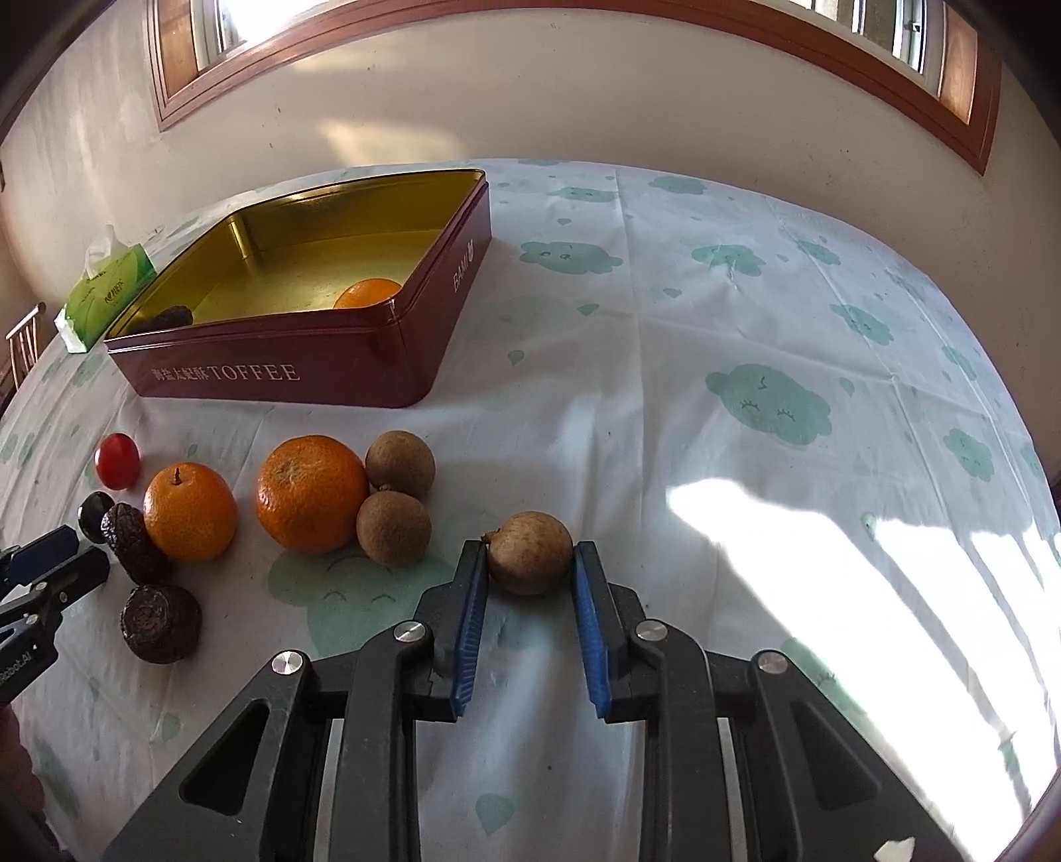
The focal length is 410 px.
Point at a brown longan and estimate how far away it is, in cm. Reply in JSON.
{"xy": [530, 552], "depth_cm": 10.8}
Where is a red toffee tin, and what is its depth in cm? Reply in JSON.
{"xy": [298, 370], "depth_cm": 15.3}
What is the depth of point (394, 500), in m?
0.12
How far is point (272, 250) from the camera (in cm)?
27.8
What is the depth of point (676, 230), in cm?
27.3
